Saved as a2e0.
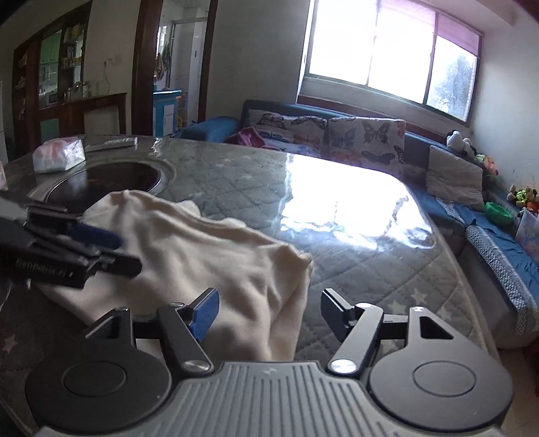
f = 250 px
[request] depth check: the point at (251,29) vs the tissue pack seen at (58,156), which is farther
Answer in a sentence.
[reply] That would be the point at (251,29).
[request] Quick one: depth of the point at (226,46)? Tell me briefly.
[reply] 1652 millimetres, roughly.
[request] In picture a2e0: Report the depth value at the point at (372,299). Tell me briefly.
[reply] About 229 millimetres from the camera.
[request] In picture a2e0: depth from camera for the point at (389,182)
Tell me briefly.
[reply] Roughly 551 millimetres from the viewpoint.
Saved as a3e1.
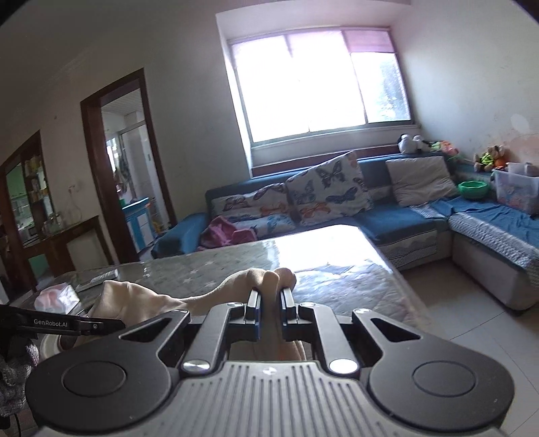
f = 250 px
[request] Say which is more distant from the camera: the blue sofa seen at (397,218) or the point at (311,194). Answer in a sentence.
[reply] The point at (311,194) is deeper.
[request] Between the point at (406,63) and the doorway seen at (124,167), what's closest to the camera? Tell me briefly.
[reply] The point at (406,63).
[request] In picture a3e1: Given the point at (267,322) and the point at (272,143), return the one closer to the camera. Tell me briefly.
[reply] The point at (267,322), it seems.
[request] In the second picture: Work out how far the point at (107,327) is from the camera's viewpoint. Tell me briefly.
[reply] 182 millimetres or so.
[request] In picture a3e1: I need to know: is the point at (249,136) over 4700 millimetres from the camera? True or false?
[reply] false
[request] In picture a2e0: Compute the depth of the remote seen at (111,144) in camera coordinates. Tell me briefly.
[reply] Estimated at 554 millimetres.
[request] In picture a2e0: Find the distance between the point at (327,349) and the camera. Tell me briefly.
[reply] About 179 millimetres from the camera.
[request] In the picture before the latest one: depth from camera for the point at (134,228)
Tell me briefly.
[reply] About 237 millimetres.
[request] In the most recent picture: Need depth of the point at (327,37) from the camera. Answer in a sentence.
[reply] The point at (327,37) sits about 2235 millimetres away.
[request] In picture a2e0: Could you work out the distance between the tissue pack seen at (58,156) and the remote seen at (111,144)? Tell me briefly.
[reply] Around 186 millimetres, point to point.
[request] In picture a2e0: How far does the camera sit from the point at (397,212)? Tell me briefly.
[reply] Somewhere near 413 millimetres.
